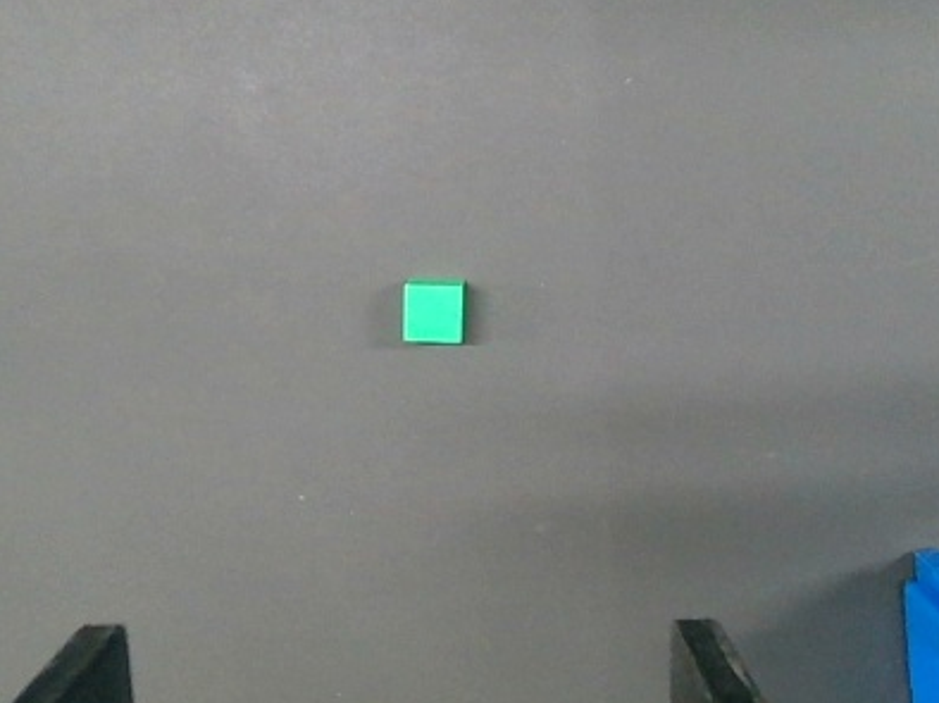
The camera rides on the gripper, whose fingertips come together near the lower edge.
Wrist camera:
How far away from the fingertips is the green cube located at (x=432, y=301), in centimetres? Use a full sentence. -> From the end effector fingertips to the green cube located at (x=432, y=301) it is 40 cm.
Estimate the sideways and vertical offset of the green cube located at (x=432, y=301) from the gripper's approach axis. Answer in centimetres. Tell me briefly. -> Move 1 cm to the left and 5 cm up.
